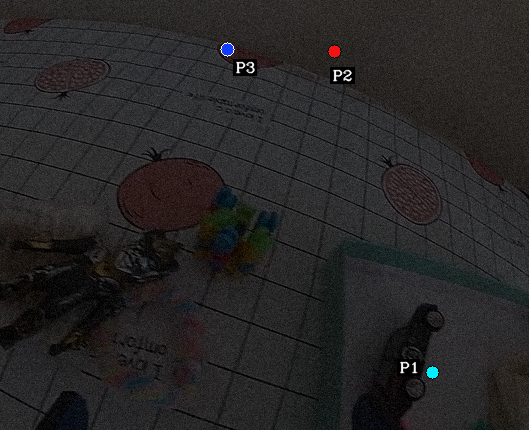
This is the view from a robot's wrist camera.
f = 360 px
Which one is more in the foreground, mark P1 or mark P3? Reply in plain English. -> Mark P1, I think.
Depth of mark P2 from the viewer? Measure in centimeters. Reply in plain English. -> Looks like 40.0 cm.
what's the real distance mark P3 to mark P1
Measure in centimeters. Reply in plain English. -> About 35.1 cm, straight-line.
